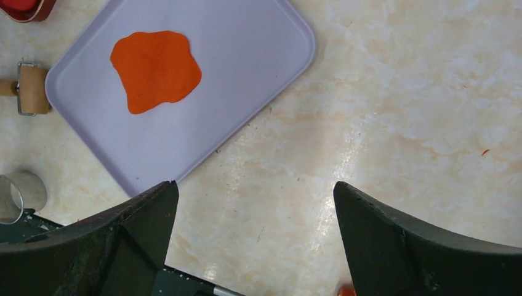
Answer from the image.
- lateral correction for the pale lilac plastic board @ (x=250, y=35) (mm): 8 left
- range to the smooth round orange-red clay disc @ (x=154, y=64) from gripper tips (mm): 254
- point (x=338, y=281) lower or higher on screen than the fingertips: lower
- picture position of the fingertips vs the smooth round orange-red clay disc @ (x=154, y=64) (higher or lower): lower
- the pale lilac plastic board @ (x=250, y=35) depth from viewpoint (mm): 307
